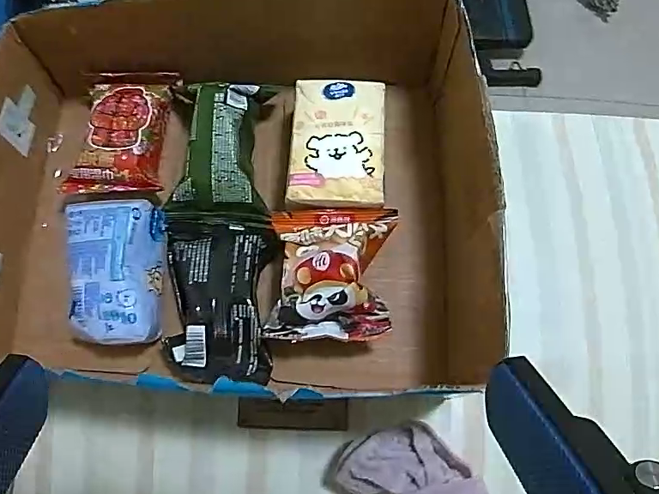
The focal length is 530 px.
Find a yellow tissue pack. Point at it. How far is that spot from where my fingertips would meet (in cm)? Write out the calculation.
Where the fingertips would meet: at (275, 346), depth: about 12.9 cm
Yellow tissue pack: at (335, 141), depth: about 32.7 cm
Ahead = object depth - fingertip depth = 32.7 - 12.9 = 19.8 cm
Right of the fingertips: about 3.9 cm
Down from the fingertips: about -7.3 cm
Straight-line distance = sqrt(ahead^2 + right^2 + down^2) = sqrt(19.8^2 + 3.9^2 + (-7.3)^2) = 21.5 cm
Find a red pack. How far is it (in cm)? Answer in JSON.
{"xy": [123, 132], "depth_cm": 36.4}
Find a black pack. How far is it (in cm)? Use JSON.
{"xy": [220, 304], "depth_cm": 32.3}
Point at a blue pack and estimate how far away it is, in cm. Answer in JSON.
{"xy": [111, 282], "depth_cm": 31.3}
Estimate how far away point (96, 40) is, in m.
0.365
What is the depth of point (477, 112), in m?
0.271
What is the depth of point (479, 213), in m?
0.269
